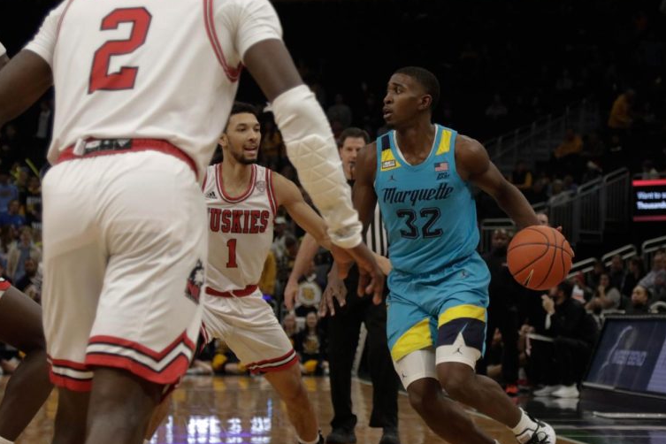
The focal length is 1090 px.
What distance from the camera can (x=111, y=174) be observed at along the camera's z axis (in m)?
3.04

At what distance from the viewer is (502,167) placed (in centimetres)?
2421

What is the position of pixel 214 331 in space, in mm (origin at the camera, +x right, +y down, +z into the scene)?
(-696, 642, 6441)

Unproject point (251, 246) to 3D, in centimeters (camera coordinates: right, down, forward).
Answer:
(-48, 15, 653)

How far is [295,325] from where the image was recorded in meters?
15.5

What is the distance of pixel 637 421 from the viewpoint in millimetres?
9995

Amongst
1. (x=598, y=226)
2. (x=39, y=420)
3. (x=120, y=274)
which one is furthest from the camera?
(x=598, y=226)

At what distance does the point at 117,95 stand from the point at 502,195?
10.9 feet

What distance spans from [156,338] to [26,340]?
7.08 ft

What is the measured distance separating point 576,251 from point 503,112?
22.2ft

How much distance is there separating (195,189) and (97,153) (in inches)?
11.5

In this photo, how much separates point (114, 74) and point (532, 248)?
10.6 ft

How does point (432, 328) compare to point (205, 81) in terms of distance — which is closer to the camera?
point (205, 81)

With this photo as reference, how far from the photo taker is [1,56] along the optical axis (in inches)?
204

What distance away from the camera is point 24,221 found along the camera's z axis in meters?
20.1

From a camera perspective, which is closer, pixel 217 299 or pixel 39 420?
pixel 217 299

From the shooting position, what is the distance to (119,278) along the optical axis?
2993 mm

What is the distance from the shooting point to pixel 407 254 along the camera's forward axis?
238 inches

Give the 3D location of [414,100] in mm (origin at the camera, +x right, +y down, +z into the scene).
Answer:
(457, -683, 6139)

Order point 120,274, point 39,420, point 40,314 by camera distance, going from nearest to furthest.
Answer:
point 120,274 < point 40,314 < point 39,420

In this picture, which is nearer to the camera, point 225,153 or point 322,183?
point 322,183

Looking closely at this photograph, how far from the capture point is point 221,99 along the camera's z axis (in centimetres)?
333

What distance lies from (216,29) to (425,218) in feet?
9.55
